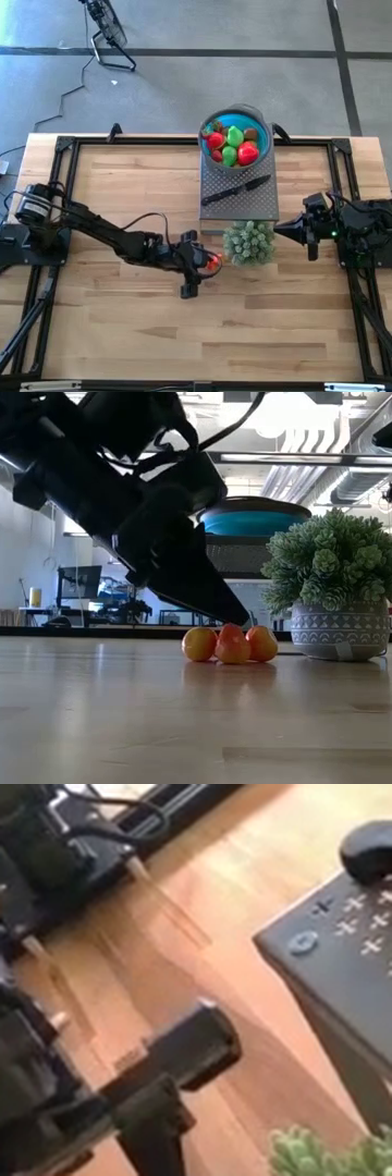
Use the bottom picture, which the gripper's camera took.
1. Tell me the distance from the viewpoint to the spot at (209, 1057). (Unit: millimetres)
336 millimeters
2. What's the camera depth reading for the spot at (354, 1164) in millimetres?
236 millimeters
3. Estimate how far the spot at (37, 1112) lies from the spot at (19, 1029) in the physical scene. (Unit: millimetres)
48 millimeters
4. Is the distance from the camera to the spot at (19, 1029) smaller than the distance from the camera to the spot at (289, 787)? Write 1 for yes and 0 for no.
1
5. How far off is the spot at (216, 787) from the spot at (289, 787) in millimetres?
73 millimeters
